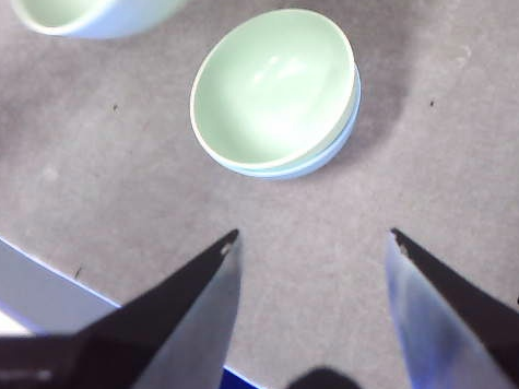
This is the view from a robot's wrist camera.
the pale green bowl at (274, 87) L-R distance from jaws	left by 1.4 in
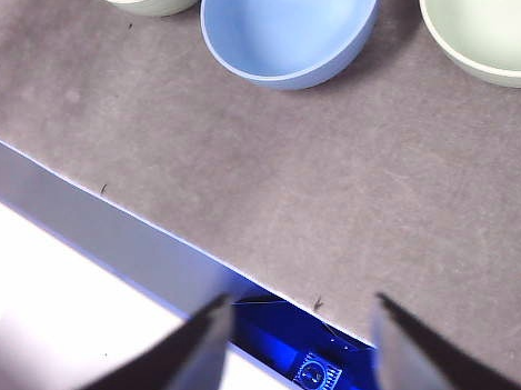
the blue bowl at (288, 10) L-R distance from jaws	left by 0.5 in
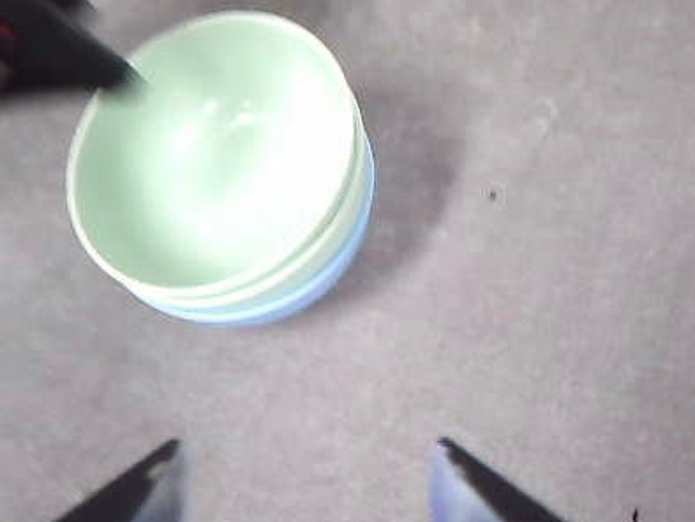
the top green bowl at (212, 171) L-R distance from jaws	left by 1.9 in
